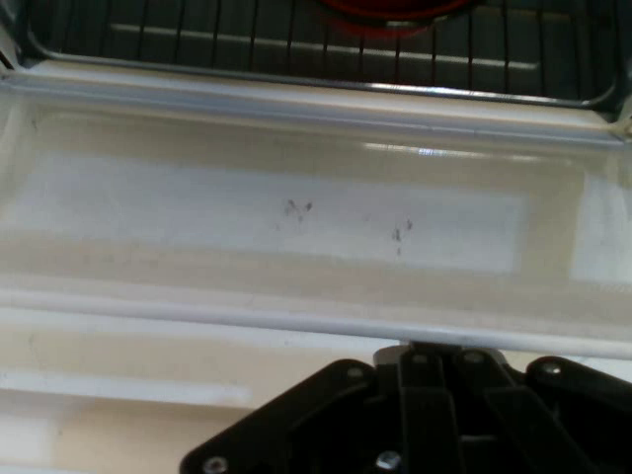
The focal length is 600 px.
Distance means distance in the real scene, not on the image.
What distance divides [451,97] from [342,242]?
0.379 ft

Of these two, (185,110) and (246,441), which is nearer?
(246,441)

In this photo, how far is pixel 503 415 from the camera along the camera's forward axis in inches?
4.18

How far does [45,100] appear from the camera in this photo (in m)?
0.386

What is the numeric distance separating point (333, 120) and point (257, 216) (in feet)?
0.267

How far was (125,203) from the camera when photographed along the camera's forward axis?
402 millimetres

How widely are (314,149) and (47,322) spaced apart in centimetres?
20.7

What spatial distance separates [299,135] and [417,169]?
0.282ft

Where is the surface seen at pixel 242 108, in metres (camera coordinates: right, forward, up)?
(-0.046, 0.371, 0.080)

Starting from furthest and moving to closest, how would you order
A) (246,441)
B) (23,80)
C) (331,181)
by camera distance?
(331,181) → (23,80) → (246,441)

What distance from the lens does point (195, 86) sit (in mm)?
358

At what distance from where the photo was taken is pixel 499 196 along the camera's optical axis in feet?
1.355

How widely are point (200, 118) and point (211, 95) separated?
0.146 ft

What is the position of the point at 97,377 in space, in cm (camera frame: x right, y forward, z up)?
(-13.3, 36.5, -8.6)

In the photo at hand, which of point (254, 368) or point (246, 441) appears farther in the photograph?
point (254, 368)

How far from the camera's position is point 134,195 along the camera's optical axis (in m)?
0.404

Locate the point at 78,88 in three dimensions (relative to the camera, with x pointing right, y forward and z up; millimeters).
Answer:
(-142, 359, 88)

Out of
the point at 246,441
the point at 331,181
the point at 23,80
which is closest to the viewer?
the point at 246,441

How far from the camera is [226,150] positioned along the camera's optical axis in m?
0.418

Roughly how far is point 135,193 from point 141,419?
14.7cm

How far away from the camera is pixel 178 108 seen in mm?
384

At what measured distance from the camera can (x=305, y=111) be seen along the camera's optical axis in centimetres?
37.2

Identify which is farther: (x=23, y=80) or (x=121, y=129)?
(x=121, y=129)
